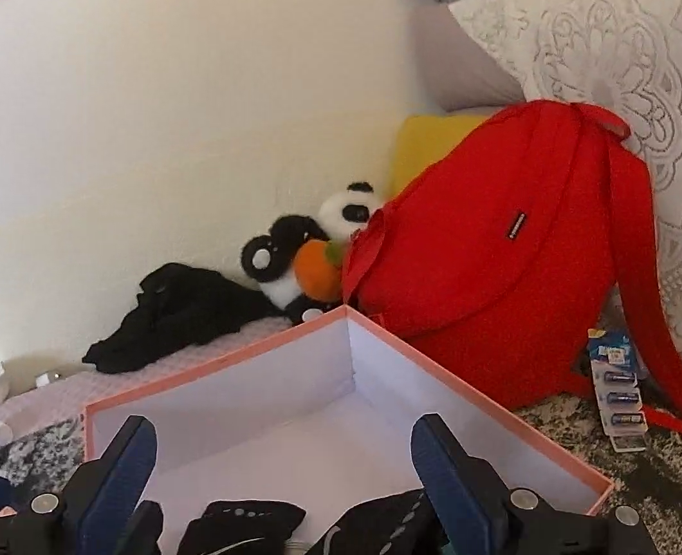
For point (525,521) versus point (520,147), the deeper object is point (520,147).
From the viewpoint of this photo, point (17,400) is 0.568m away.
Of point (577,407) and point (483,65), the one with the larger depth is point (483,65).
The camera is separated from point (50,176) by 0.595m.
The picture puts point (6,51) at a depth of 0.470m.
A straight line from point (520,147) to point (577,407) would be 0.351m long.
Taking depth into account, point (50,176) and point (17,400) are 0.462m apart.
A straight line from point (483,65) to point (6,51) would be 0.919m long.
